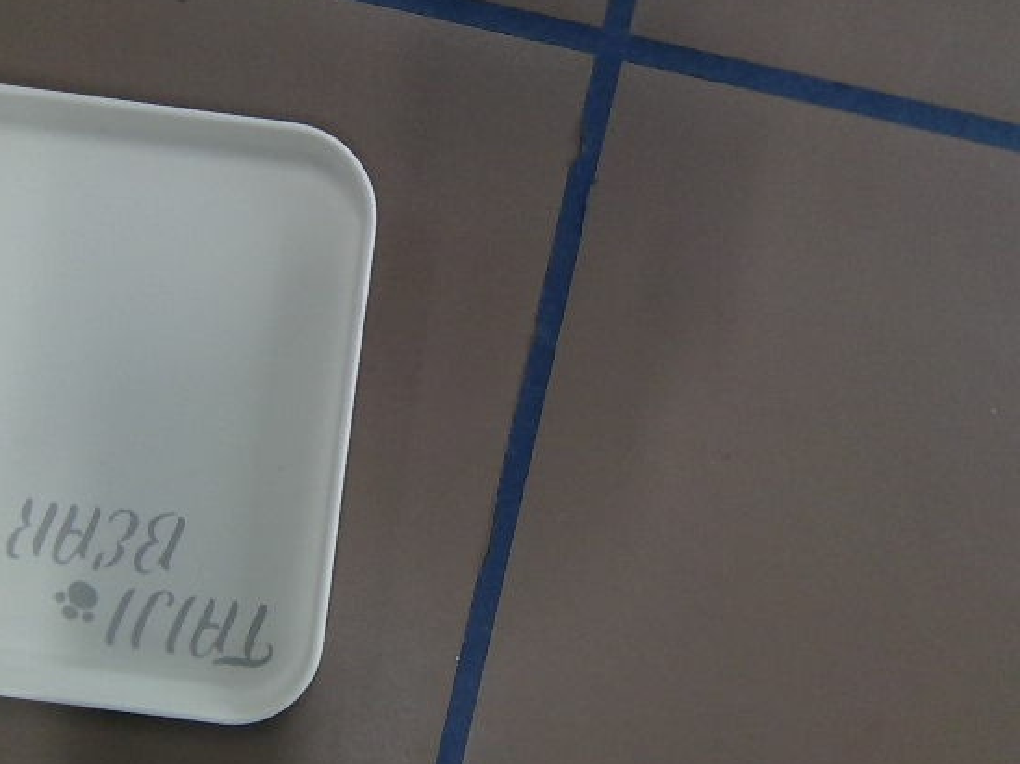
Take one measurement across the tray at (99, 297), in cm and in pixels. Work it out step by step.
Actual size ≈ 22.6 cm
Opposite edges: (35, 697), (109, 101)
Size in the image = sqrt((109 - 35)^2 + (697 - 101)^2) = 601 px
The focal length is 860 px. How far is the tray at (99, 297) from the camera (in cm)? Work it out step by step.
Depth = focal length * actual size / size in the image = 860 * 22.6 / 601 = 32.3 cm
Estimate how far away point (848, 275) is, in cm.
32.9
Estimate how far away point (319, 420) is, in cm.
32.7
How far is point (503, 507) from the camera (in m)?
0.331
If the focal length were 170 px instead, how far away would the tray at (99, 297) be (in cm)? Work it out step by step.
Depth = focal length * actual size / size in the image = 170 * 22.6 / 601 = 6.4 cm
